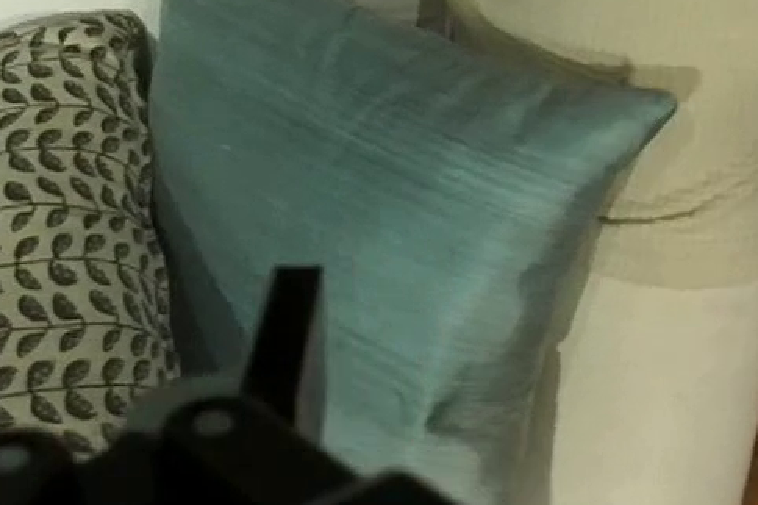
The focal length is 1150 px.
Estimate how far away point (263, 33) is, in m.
0.74
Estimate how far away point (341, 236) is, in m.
0.69
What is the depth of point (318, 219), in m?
0.70
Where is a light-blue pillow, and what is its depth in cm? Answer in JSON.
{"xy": [405, 163], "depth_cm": 66.9}
